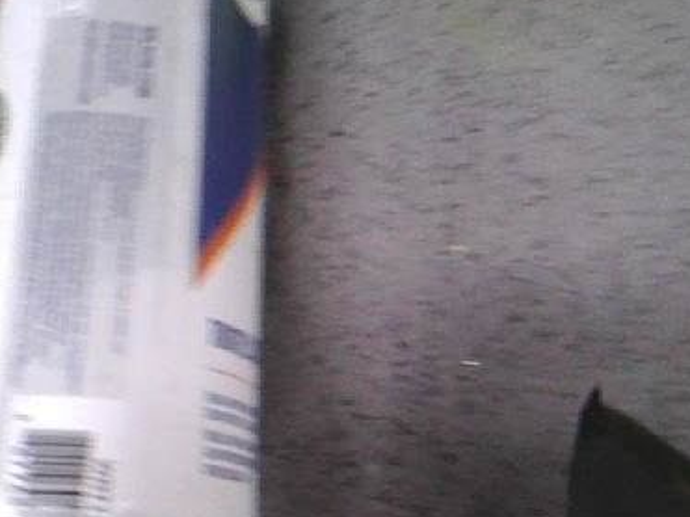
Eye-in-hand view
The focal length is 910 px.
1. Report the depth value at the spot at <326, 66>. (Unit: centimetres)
29.4
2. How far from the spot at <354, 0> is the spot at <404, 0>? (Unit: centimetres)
1.6
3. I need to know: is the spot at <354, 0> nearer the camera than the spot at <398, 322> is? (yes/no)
no
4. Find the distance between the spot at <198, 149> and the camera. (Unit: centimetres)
21.0
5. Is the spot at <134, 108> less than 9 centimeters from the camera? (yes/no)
no
